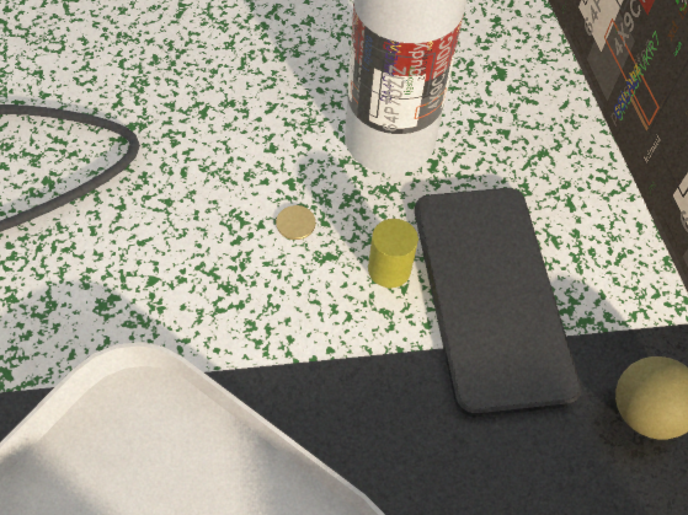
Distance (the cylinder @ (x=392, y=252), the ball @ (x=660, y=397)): 16 centimeters.
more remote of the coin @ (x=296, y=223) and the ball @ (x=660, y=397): The coin.
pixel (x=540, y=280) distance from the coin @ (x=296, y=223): 15 centimeters.
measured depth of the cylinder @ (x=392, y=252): 47 centimeters.
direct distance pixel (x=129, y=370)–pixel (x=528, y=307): 23 centimeters.
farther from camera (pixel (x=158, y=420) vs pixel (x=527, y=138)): Pixel (x=527, y=138).
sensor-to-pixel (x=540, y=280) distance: 50 centimeters.
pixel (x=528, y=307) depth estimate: 49 centimeters.
